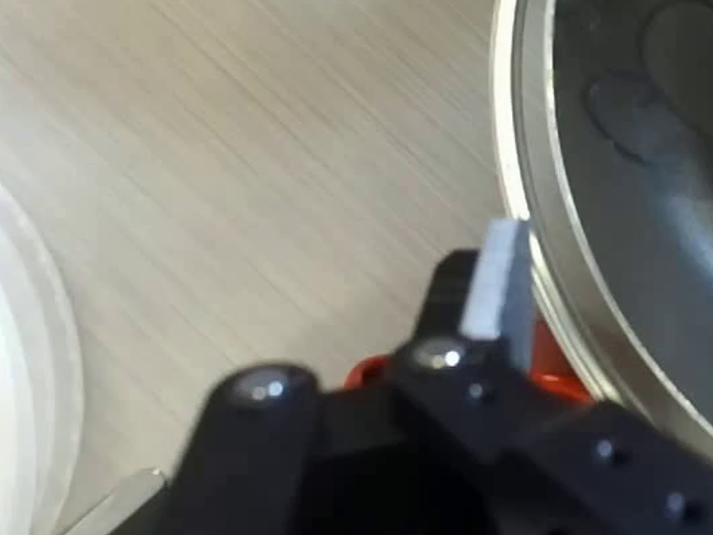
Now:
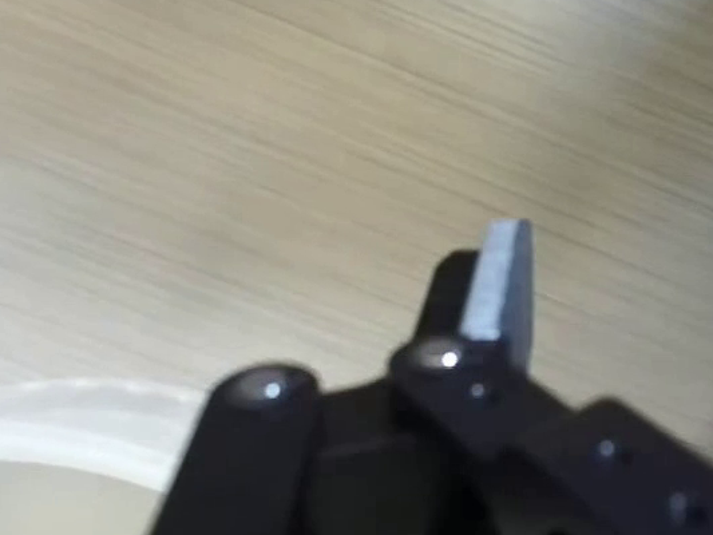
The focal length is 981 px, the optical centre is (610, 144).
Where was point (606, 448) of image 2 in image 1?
on the gripper
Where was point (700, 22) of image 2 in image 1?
out of view
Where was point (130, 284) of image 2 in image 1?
out of view
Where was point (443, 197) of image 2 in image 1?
[192, 51]
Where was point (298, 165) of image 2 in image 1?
out of view
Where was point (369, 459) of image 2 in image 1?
on the gripper
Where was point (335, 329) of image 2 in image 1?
[75, 128]
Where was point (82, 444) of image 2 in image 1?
out of view
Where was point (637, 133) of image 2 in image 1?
[349, 50]
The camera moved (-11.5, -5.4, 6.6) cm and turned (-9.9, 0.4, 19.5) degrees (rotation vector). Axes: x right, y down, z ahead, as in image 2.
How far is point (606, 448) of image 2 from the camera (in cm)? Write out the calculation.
Match in image 1: it moves with the camera, so can't triangulate
Depth by eye ≈ 9.2 cm
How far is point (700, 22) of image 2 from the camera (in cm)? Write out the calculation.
Match in image 1: out of view, so can't triangulate
Depth by eye ≈ 25.6 cm
